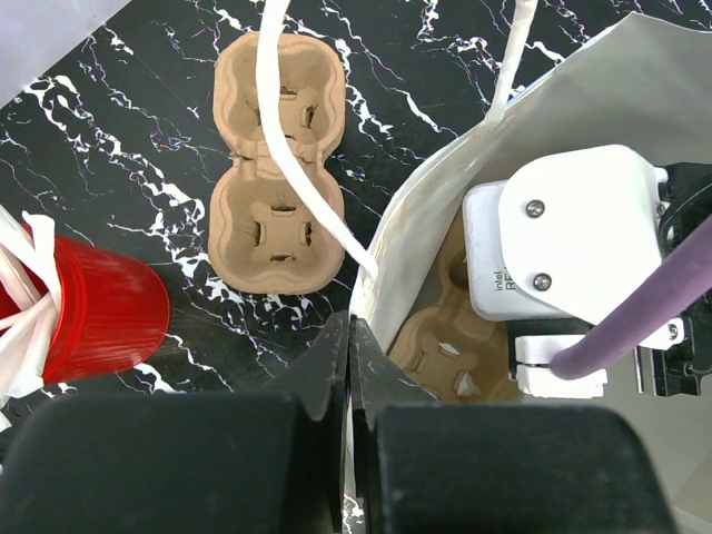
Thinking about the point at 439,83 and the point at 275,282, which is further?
the point at 439,83

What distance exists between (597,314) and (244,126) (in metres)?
0.326

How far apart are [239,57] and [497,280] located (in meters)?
0.325

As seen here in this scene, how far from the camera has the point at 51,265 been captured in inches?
9.07

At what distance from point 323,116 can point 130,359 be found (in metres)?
0.261

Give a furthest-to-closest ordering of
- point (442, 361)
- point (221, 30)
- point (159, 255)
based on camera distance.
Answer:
point (221, 30) > point (159, 255) > point (442, 361)

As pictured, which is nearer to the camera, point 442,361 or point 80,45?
point 442,361

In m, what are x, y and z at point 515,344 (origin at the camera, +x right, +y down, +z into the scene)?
(0.046, 0.021, 0.126)

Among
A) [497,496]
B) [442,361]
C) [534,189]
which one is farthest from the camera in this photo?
[442,361]

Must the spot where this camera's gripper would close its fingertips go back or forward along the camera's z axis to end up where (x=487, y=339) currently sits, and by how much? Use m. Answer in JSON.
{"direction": "forward", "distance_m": 0.209}

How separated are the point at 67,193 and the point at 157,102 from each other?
0.121 m

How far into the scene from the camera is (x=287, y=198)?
0.374 m

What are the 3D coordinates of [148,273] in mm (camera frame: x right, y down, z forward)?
(-188, 2, 388)

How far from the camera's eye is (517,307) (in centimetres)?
12.4

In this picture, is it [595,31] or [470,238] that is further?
[595,31]

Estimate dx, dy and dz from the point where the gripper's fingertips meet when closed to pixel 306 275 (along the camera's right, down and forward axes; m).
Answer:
(-0.038, -0.016, 0.195)

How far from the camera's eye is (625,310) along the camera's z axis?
0.076 meters

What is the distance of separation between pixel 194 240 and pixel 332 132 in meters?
0.166

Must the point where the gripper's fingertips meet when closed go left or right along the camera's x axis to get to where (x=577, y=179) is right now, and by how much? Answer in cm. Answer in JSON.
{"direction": "right", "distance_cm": 6.1}

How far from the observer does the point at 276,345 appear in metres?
0.397

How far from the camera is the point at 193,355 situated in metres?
0.394

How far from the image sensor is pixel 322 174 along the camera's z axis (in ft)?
1.142

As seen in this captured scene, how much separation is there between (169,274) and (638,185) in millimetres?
382

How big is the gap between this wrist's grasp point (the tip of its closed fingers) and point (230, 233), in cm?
22.1

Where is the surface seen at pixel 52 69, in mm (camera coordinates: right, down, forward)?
(-299, -198, 421)

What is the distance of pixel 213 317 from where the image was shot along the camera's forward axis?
1.307 feet

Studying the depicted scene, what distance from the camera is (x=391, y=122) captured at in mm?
426
